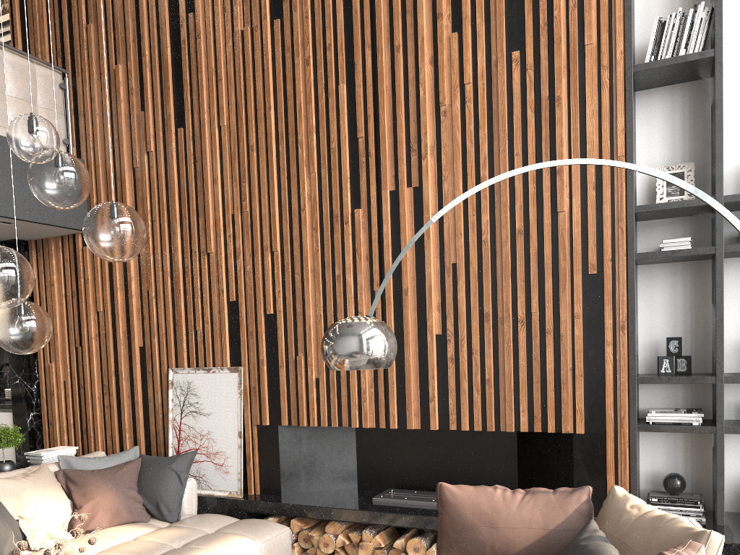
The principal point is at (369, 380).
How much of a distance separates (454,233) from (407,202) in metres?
0.40

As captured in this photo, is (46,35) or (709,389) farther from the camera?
(46,35)

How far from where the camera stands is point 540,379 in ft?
12.9

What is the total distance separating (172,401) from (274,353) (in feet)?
3.39

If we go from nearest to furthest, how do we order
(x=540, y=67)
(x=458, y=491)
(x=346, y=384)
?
(x=458, y=491) < (x=540, y=67) < (x=346, y=384)

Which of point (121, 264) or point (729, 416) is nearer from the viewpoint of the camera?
point (729, 416)

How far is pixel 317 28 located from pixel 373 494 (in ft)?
11.0

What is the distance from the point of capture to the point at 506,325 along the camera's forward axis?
3.96 m

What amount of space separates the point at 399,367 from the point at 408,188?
1.19 metres

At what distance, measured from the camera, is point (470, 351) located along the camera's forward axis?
410 cm

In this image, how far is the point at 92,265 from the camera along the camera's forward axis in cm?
546

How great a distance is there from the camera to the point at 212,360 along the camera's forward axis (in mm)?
4992

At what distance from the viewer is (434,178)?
4.11m

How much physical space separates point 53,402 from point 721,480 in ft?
17.5

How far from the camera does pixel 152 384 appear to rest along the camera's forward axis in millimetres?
5279

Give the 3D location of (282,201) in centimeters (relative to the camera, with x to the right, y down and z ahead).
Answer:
(-63, -130, 460)

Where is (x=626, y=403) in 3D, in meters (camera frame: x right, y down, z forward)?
(1.50, 0.14, 3.71)

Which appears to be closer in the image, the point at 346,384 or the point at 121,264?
the point at 346,384

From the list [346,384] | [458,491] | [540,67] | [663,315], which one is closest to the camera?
[458,491]

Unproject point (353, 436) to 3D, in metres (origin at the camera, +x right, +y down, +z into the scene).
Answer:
(-0.13, 0.45, 5.00)

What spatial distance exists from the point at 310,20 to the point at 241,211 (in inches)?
55.2

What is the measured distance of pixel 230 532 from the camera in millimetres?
4190

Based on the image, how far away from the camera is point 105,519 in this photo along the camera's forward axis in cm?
436
